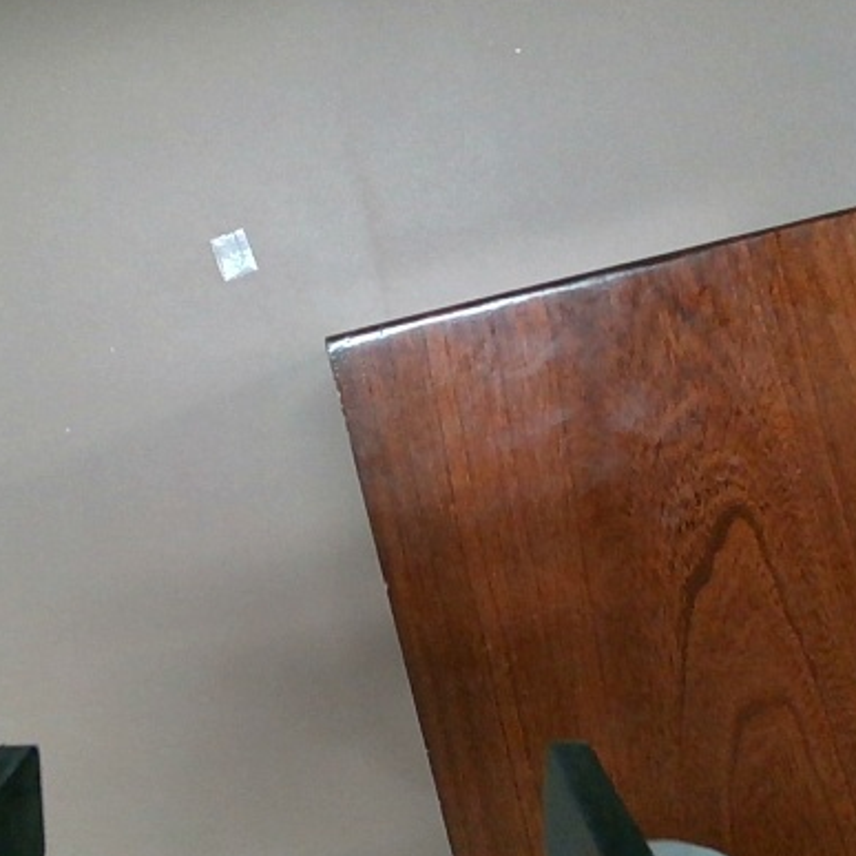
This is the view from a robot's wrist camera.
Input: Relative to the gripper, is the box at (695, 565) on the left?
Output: nope
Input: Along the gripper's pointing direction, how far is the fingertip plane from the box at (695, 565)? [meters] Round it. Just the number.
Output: 0.21
